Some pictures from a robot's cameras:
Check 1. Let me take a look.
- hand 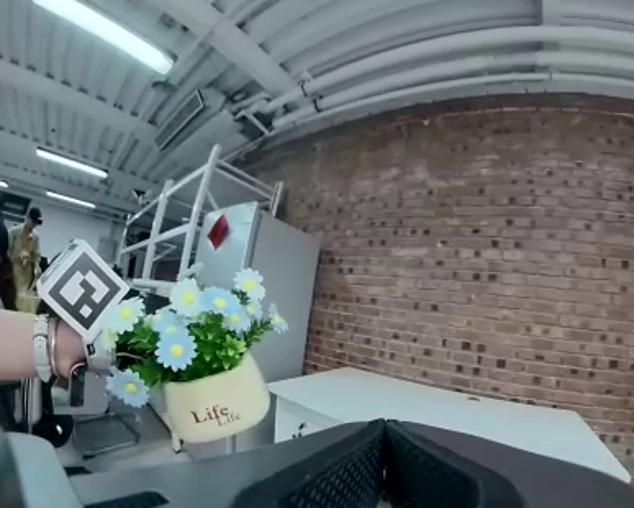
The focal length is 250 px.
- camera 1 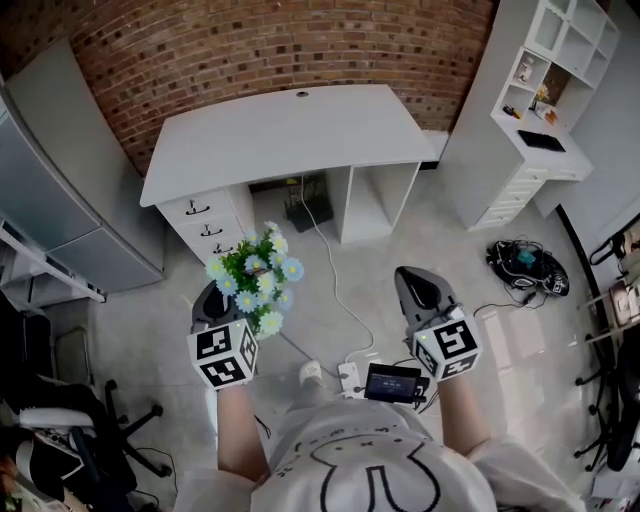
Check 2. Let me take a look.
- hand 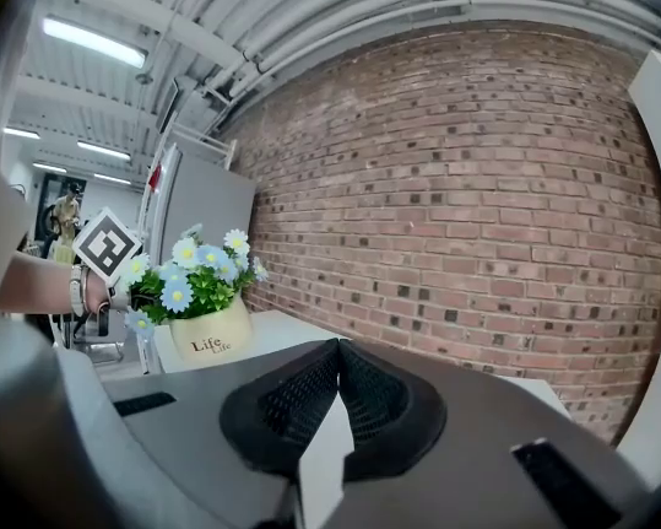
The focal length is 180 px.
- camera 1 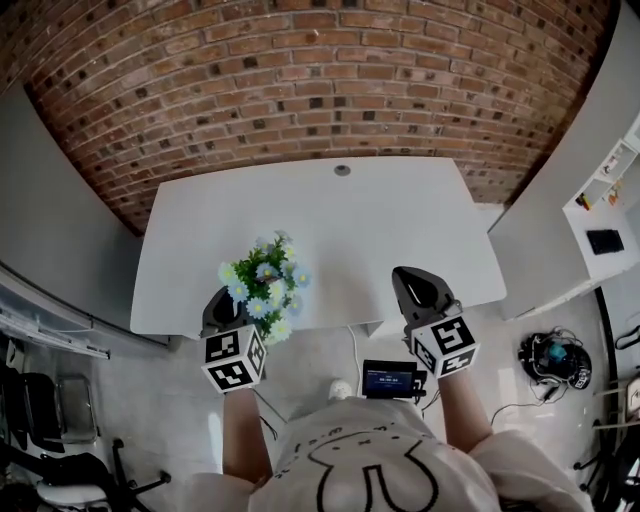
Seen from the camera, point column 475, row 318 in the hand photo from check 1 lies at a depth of 0.98 metres.
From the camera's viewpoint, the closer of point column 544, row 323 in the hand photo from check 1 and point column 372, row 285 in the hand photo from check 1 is point column 544, row 323 in the hand photo from check 1.
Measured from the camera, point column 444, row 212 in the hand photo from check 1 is 1.23 metres away.
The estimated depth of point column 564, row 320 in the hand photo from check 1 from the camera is 0.71 metres.
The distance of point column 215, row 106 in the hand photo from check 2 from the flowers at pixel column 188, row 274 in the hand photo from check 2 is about 2.38 metres.
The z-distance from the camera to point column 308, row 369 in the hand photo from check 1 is 1.55 metres.
